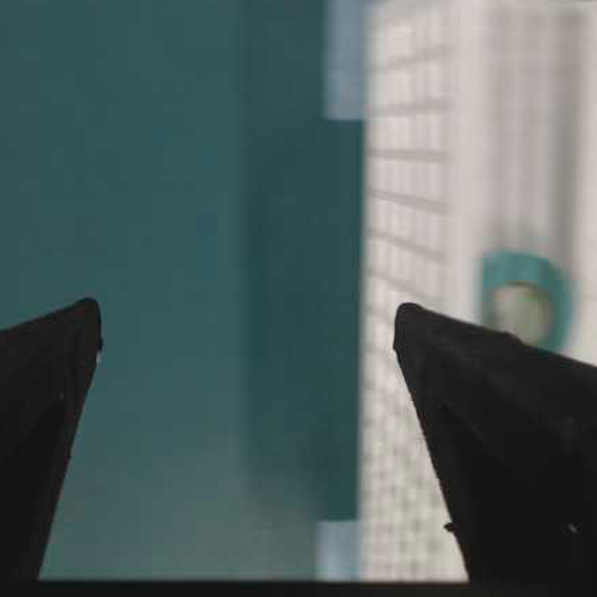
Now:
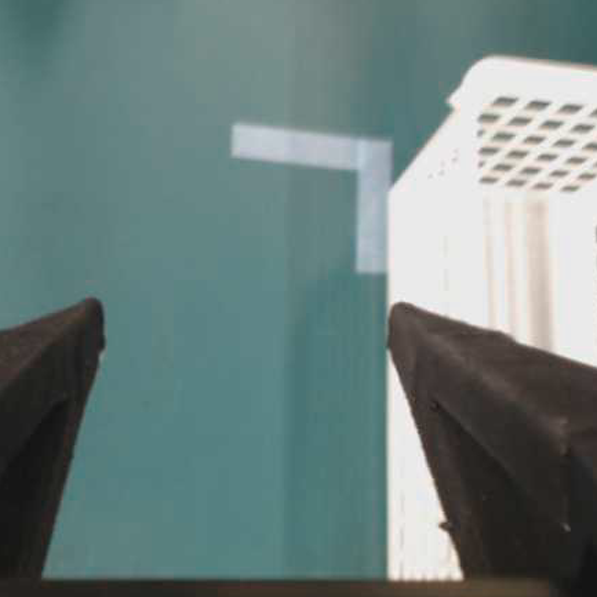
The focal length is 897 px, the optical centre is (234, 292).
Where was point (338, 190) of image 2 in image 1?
[304, 3]
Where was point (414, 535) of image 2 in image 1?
[376, 461]
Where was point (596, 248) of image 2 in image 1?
out of view
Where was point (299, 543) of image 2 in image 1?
[248, 450]
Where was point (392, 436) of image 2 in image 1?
[361, 329]
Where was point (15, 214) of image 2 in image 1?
out of view
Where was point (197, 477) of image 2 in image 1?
[127, 384]
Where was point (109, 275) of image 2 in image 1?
[1, 142]
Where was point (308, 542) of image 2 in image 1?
[258, 448]
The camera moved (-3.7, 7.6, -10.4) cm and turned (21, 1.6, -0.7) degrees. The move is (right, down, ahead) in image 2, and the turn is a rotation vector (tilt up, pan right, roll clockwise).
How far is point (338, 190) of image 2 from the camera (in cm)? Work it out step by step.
Same point in image 1: (304, 3)
Lens distortion: small
Without the rotation = (304, 3) rotated by (-21, -1.6, 0.7) degrees = (277, 342)
Shift in y = 342 - 190 = 152 px
Pixels from centre = 342 - 292 = 50 px
Depth = (focal length * move down - pixels from centre * move ahead) / shift = (897 * 7.6 - 50 * (-10.4)) / 152 = (6817.2 - (-520)) / 152 = 7337.2 / 152 = 48.3 cm
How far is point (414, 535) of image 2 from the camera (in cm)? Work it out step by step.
Same point in image 1: (376, 461)
Lens distortion: small
Without the rotation = (376, 461) rotated by (-21, -1.6, 0.7) degrees = (365, 846)
Shift in y = 846 - 535 = 311 px
Pixels from centre = 846 - 292 = 554 px
Depth = (focal length * move down - pixels from centre * move ahead) / shift = (897 * 7.6 - 554 * (-10.4)) / 311 = (6817.2 - (-5761.6)) / 311 = 12578.8 / 311 = 40.4 cm
